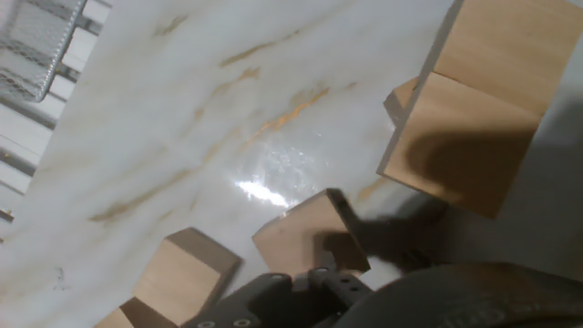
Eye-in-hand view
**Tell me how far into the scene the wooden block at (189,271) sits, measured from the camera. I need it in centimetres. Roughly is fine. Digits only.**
29

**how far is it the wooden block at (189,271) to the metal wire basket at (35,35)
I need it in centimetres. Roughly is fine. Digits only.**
25

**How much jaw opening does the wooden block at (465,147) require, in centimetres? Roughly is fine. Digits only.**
6

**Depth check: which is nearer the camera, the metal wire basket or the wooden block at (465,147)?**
wooden block

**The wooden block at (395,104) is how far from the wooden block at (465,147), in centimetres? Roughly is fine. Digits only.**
9

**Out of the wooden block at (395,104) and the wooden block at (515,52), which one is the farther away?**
wooden block at (395,104)

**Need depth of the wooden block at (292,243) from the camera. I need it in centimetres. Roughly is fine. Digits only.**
28

